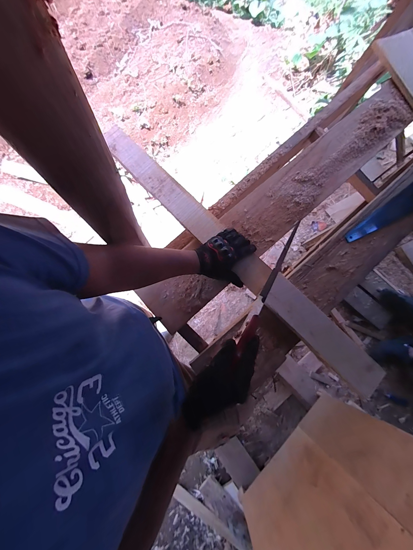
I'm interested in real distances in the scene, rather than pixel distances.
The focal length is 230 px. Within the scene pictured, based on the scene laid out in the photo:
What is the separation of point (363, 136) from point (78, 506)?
1.092 metres

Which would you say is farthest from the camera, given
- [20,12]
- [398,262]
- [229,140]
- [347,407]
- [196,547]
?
[229,140]

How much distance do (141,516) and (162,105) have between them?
271.6cm

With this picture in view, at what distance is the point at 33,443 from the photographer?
0.593 feet

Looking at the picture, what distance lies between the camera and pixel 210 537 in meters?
1.042

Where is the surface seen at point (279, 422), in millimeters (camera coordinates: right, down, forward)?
(390, 793, 1215)

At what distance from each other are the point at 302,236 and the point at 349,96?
0.748m

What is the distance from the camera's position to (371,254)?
0.711m

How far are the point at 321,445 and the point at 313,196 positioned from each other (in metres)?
0.918

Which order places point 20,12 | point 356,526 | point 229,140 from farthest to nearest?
1. point 229,140
2. point 356,526
3. point 20,12

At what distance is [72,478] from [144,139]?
243.0 cm

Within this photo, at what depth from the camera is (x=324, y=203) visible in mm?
1514

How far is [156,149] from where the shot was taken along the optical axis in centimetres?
216.8

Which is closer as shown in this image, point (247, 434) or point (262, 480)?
point (262, 480)

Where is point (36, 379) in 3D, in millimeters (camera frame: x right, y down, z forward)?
(-144, 89, 192)

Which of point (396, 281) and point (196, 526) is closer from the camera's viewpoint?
point (196, 526)

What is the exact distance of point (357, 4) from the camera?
1710mm

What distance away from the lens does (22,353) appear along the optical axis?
0.626 feet

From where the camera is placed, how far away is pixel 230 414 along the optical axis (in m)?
0.597

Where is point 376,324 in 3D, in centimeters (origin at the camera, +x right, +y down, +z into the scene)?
(96.2, 28.0, 128.4)

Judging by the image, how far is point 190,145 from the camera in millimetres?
2254

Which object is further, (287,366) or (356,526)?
(287,366)

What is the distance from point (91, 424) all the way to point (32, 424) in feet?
0.221
